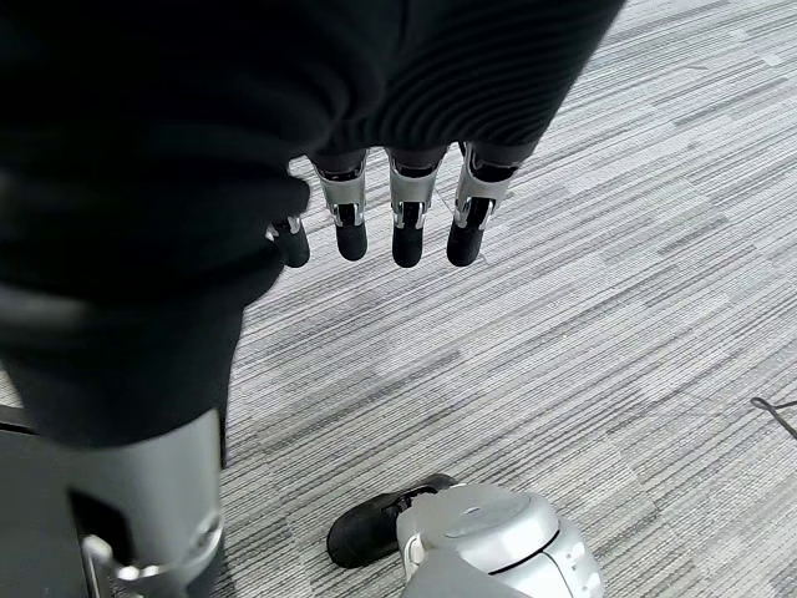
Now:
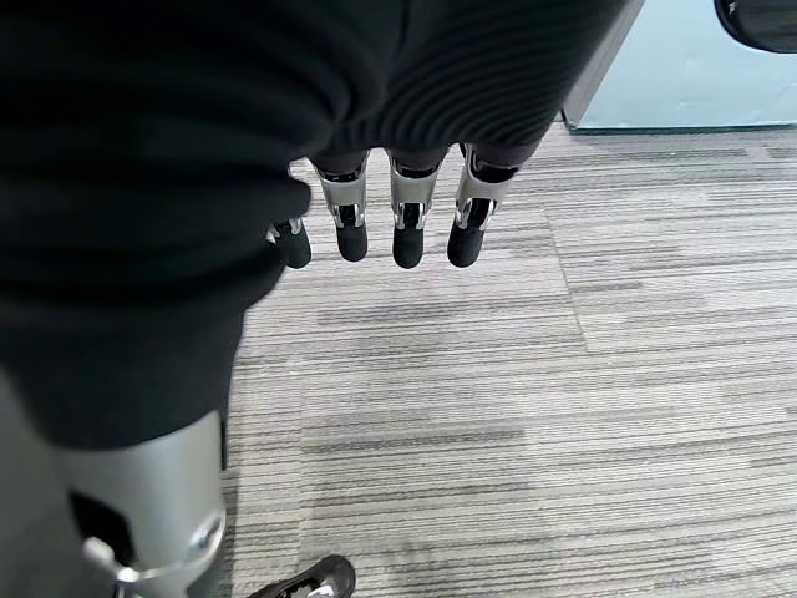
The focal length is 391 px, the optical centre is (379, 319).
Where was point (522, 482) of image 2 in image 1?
[472, 394]
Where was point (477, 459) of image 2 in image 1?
[428, 391]
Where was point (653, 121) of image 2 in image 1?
hidden
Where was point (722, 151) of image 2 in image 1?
hidden
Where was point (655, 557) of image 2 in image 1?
[599, 409]
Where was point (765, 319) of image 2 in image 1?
[616, 186]
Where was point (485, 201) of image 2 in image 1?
on the gripper
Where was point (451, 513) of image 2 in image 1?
[422, 447]
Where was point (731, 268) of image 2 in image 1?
[577, 153]
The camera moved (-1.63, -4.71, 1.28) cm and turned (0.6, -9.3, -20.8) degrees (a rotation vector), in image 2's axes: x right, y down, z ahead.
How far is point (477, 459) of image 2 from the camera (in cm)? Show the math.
In image 1: (428, 391)
Lens distortion: small
Corrected for the turn = (428, 391) rotated by (-0.6, 9.3, 20.8) degrees = (462, 422)
Parallax in y = 422 − 459 = -37 px
Pixels from centre = 422 − 319 = 103 px
Depth = (focal length × move down − pixels from centre × move ahead) ÷ parallax = (391 × (-4.71) − 103 × 1.28) ÷ (-37) = (-1841.61 − 131.84) ÷ (-37) = -1973.45 ÷ (-37) = 53.3 cm
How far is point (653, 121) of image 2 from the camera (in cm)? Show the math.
In image 1: hidden, so can't triangulate
Estimated depth ≈ 72.2 cm
